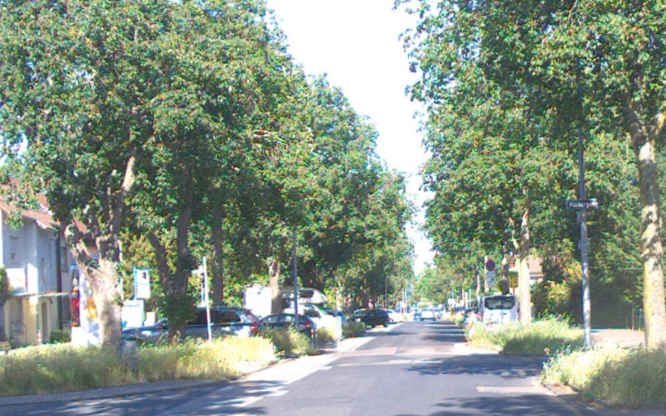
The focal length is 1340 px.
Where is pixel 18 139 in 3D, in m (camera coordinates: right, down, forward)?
(-7.49, -1.54, 33.20)

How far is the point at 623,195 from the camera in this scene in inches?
2004

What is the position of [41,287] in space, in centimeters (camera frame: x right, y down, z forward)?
(-1571, 418, 7459)

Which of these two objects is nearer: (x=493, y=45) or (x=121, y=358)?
(x=493, y=45)

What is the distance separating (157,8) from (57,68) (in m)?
7.14

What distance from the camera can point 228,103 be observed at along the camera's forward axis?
113ft

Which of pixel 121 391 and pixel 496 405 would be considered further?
pixel 121 391

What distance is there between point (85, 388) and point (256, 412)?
29.0 ft

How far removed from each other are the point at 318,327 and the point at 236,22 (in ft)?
62.4

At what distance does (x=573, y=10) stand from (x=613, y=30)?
6.24ft

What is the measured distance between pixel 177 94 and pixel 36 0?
5.11 m

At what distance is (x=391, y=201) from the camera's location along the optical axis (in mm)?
70684

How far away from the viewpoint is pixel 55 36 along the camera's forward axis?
3097 cm

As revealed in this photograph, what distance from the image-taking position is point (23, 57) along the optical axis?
99.8 ft

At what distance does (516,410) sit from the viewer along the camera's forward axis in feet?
63.8

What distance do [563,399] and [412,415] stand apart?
435cm

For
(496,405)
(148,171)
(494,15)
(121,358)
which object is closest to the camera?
(496,405)

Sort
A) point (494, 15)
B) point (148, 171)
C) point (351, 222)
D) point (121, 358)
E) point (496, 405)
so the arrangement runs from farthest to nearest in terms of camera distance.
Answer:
1. point (351, 222)
2. point (148, 171)
3. point (121, 358)
4. point (494, 15)
5. point (496, 405)

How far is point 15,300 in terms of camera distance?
72039 mm

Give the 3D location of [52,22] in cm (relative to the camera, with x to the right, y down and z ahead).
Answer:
(-615, -388, 3078)

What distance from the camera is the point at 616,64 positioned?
2158 cm

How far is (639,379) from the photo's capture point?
65.3 feet
